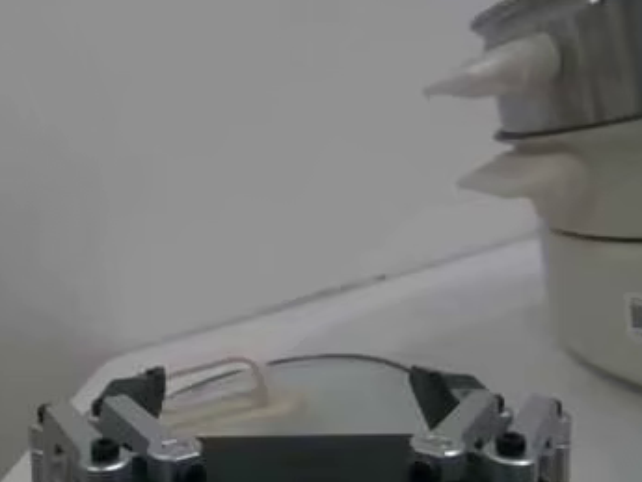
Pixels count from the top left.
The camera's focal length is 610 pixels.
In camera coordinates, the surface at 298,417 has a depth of 43.1cm.
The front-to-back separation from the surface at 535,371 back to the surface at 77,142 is 29.0cm.
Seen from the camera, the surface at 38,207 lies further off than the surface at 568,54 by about 40.9cm.
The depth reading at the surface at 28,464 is 49.4cm.
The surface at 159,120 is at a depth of 69.6cm.
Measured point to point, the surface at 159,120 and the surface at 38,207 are 18.4cm apart.
